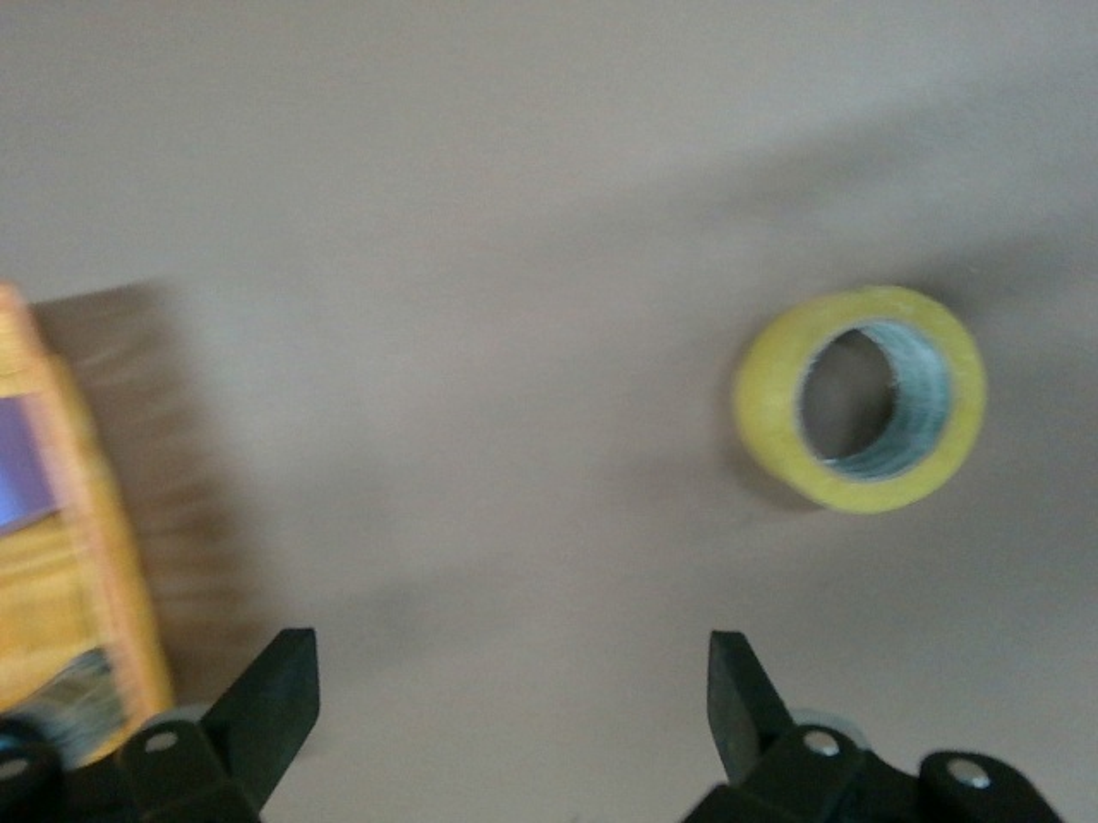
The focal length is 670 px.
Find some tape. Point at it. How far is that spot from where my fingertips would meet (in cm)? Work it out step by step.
Where the fingertips would meet: pixel (512, 670), depth ~ 16.4 cm
Tape: pixel (923, 444), depth ~ 34.3 cm
Forward = object depth - fingertip depth = 34.3 - 16.4 = 17.9 cm
Right of the fingertips ~ 20.2 cm
Down from the fingertips ~ -4.9 cm
Straight-line distance = sqrt(forward**2 + right**2 + down**2) = sqrt(17.9**2 + 20.2**2 + (-4.9)**2) = 27.4 cm
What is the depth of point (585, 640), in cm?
38.4
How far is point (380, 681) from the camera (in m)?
0.386
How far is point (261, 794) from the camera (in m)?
0.124
